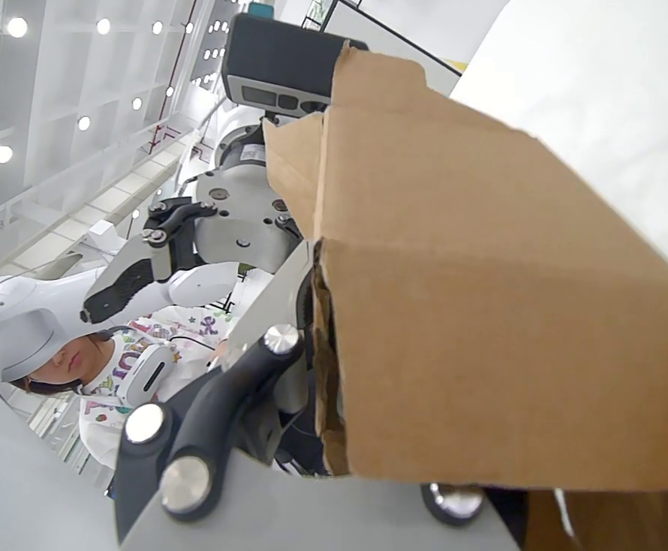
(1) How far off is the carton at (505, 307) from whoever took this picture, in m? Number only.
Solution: 0.065
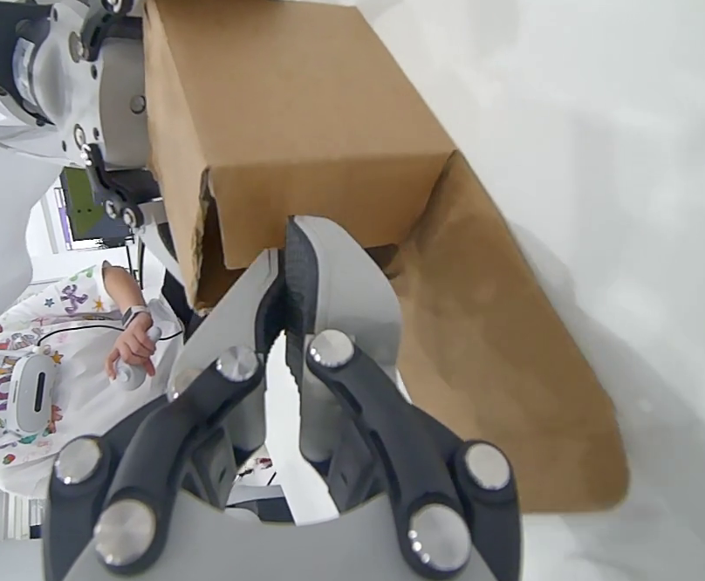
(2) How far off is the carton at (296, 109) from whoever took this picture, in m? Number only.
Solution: 0.112
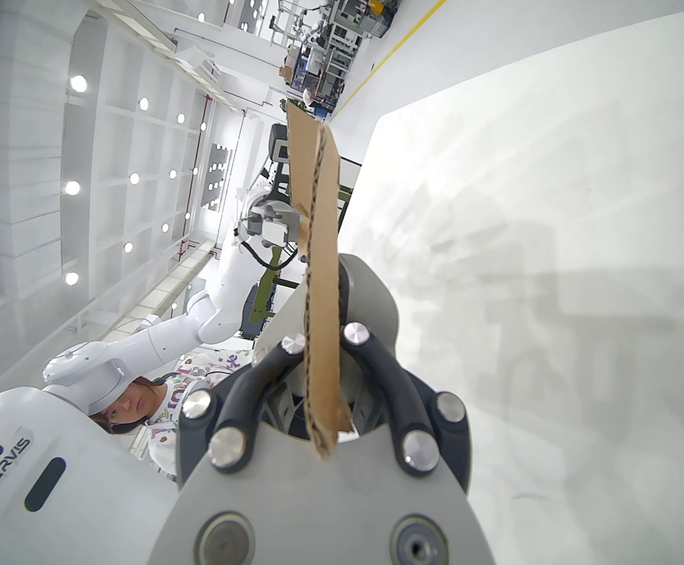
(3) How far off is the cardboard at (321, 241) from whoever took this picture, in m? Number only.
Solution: 0.088
